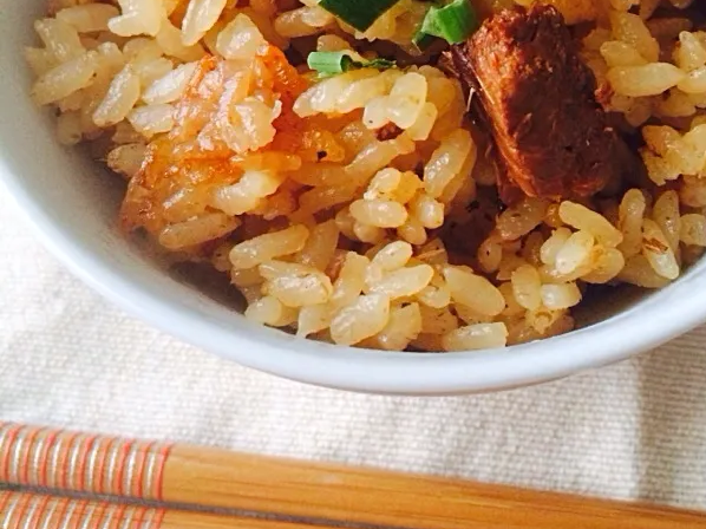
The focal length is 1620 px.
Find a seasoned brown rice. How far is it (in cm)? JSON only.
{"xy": [405, 134], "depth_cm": 20.0}
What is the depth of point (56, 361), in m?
0.230
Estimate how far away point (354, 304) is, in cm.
19.5
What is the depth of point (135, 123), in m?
0.208
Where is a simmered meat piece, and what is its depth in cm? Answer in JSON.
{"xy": [538, 105], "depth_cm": 19.7}
